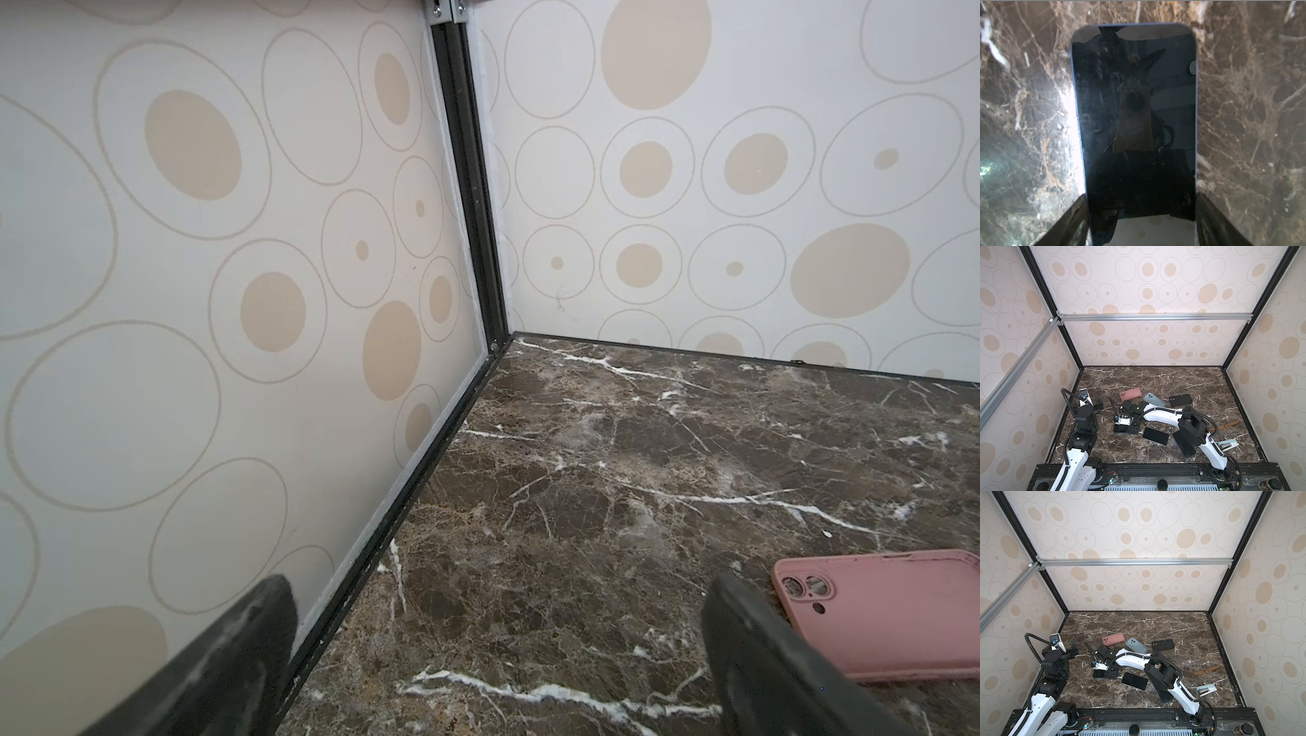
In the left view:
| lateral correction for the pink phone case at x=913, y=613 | Right: 29 centimetres |
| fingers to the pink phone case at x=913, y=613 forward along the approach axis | 12 centimetres |
